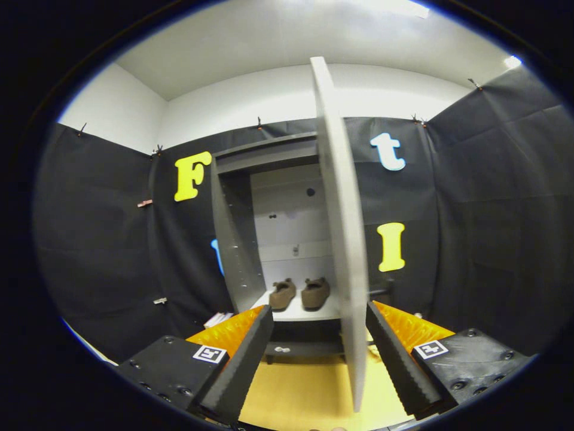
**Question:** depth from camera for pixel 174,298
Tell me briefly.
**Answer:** Close to 39.9 in.

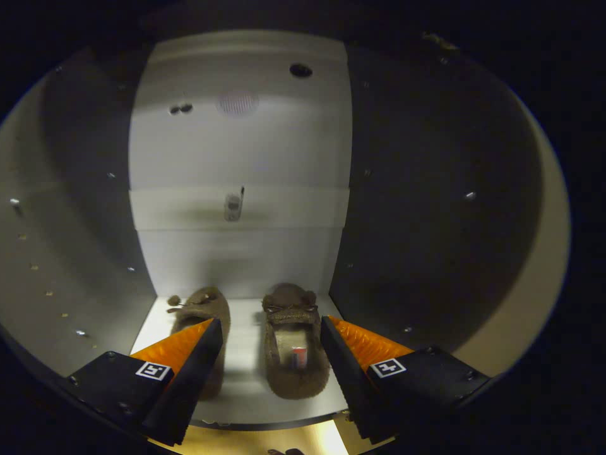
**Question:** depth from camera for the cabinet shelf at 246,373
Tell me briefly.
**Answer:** Close to 7.5 in.

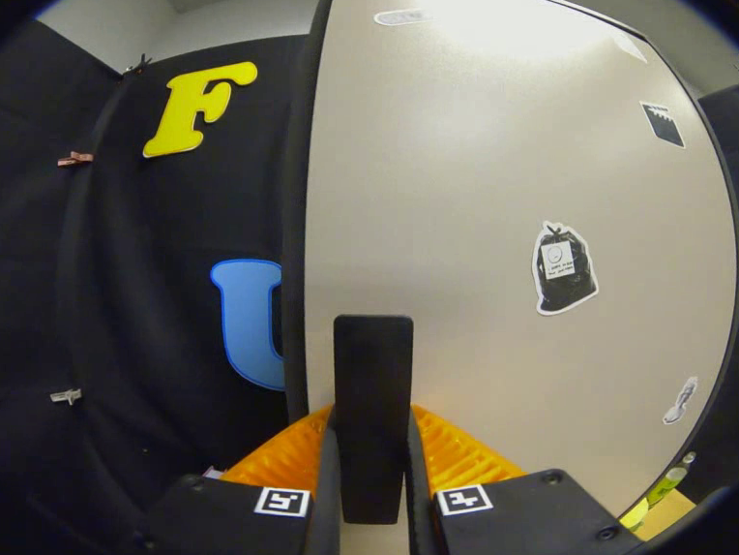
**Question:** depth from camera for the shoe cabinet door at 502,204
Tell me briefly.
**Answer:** Close to 6.5 in.

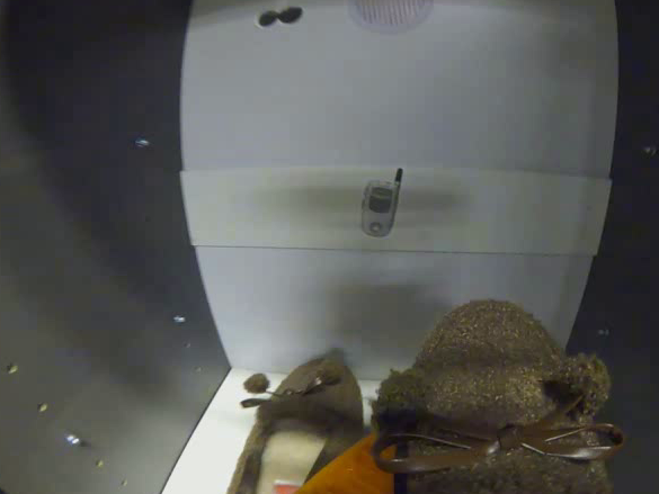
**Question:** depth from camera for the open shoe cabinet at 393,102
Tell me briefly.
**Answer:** Close to 9.5 in.

